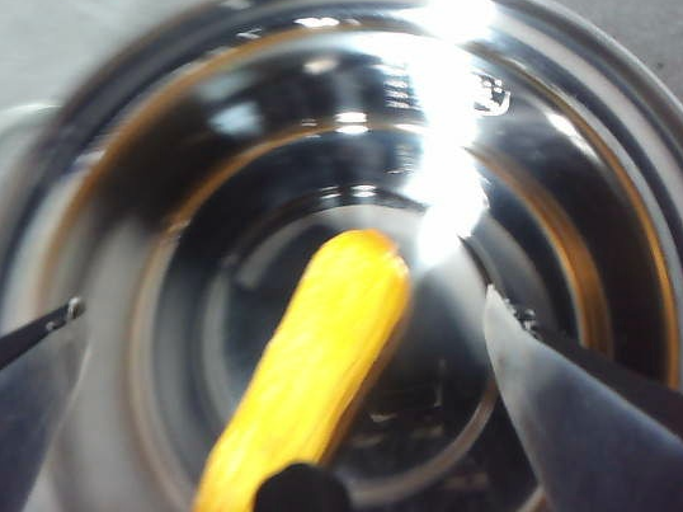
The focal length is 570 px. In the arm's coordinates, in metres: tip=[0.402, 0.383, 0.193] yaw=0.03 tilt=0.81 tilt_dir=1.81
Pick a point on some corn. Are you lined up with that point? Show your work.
Corn: at (307, 374)
Going straight down, the gripper lands at: (334, 365)
Offset right in the picture ≈ -0.009 m
Offset up in the picture ≈ -0.003 m
Picture right, in the arm's axes = (cos(yaw), sin(yaw)) = (cos(0.03), sin(0.03)) = (1.000, 0.030)
Picture up, in the arm's axes = (-sin(yaw), cos(yaw)) = (-0.030, 1.000)
Move = offset right × picture right + offset up × picture up = -0.009 × (1.000, 0.030) + (-0.003) × (-0.030, 1.000) = (-0.009, -0.003) m
Target = tip + move = (0.402, 0.383) + (-0.009, -0.003) = (0.393, 0.380) m
Length of the move = √((-0.009)² + (-0.003)²) = 0.009 m
Lined up (within 0.02 m)? 0.009 < 0.02, so yes
